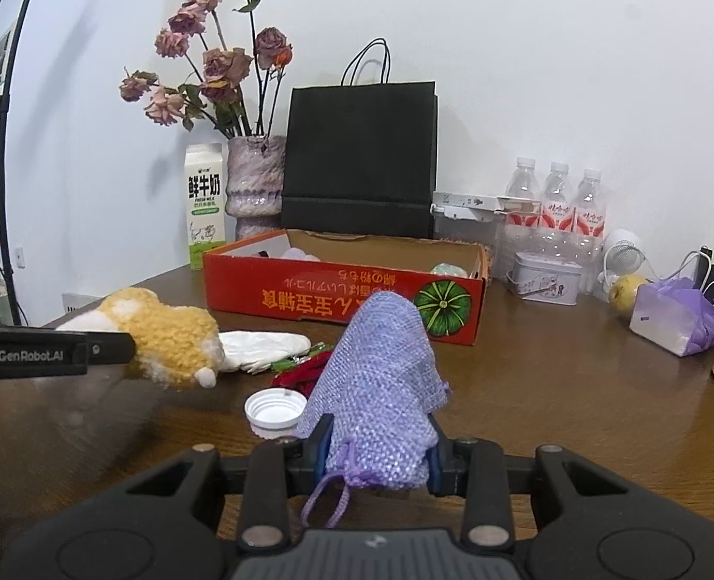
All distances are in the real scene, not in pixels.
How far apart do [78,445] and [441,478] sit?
0.250 m

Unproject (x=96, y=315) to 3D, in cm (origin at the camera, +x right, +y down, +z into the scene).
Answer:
(-17.0, 1.2, 20.9)

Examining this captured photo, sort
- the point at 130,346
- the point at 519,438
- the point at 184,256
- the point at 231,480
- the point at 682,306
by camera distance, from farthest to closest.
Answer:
the point at 184,256 > the point at 682,306 > the point at 519,438 > the point at 130,346 > the point at 231,480

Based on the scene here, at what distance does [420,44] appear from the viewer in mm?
616

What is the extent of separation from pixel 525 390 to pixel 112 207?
1100 millimetres

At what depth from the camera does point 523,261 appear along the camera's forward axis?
0.541 metres

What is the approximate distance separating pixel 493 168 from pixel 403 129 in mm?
193

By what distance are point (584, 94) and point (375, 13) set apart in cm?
42.4

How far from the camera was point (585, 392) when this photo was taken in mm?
285

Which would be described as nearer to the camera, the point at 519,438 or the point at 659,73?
the point at 519,438

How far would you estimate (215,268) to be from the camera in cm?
44.1

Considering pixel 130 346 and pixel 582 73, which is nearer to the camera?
pixel 130 346

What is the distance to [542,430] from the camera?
0.781 ft

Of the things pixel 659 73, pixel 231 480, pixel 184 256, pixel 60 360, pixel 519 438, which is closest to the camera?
pixel 231 480

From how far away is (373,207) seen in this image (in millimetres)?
609

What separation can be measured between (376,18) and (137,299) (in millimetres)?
693

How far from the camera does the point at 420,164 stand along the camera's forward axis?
22.35 inches

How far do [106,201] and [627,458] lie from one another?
4.027ft

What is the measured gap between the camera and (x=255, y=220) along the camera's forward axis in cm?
67.7

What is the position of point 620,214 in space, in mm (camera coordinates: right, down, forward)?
(485, -156, 585)

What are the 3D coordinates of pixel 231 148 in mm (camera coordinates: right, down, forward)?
(-231, -262, 648)

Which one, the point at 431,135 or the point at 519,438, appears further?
the point at 431,135

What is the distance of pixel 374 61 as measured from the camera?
64.9 cm
